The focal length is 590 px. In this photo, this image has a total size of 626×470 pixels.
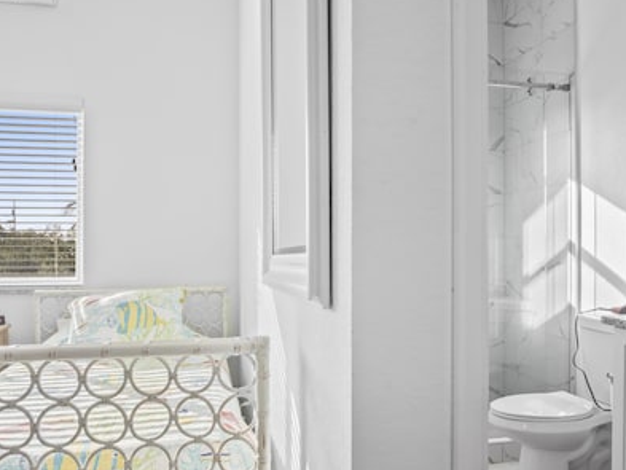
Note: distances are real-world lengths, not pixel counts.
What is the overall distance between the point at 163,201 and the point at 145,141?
1.19 feet

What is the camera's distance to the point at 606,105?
2.69 meters

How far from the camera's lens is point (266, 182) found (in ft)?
6.66

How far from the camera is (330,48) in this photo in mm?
1126

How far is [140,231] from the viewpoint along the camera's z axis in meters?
3.43

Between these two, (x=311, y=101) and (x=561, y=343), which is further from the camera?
(x=561, y=343)

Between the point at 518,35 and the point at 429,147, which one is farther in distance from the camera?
the point at 518,35

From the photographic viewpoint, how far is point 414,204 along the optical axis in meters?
0.99

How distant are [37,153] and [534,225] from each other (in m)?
2.78

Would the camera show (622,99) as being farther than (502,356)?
No

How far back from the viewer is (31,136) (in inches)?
133

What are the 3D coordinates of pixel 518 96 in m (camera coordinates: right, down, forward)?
(1.13, -0.76, 3.23)

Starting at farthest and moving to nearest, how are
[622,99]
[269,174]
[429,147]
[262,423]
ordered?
1. [622,99]
2. [269,174]
3. [262,423]
4. [429,147]

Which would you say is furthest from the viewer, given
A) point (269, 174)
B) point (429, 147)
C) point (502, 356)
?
point (502, 356)

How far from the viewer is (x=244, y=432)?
5.38 ft

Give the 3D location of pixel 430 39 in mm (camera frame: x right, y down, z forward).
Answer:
(200, -331, 1002)

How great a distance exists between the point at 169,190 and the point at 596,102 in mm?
2313

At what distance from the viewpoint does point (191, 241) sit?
137 inches

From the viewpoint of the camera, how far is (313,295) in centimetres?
114

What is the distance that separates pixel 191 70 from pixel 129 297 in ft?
4.49

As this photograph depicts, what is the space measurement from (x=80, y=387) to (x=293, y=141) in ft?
2.67

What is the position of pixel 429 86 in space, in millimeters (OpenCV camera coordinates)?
(197, -250, 999)

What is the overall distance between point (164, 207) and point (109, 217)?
313 mm
